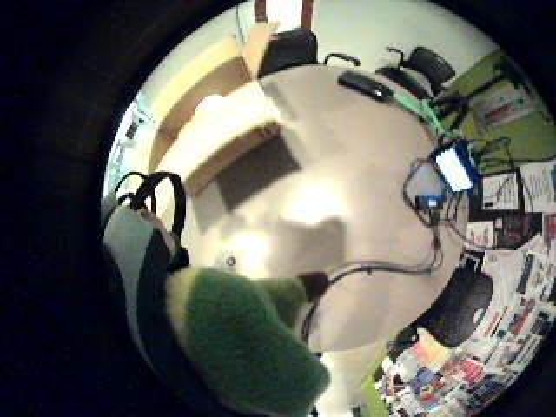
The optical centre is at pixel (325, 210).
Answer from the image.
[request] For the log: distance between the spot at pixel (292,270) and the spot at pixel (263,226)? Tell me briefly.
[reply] That's roughly 0.107 m.
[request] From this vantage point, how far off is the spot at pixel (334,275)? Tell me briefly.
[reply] Its depth is about 0.264 m.
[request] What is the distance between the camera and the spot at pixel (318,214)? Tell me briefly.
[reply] 0.276 m from the camera.
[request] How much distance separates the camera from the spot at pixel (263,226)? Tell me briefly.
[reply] Roughly 0.273 m.
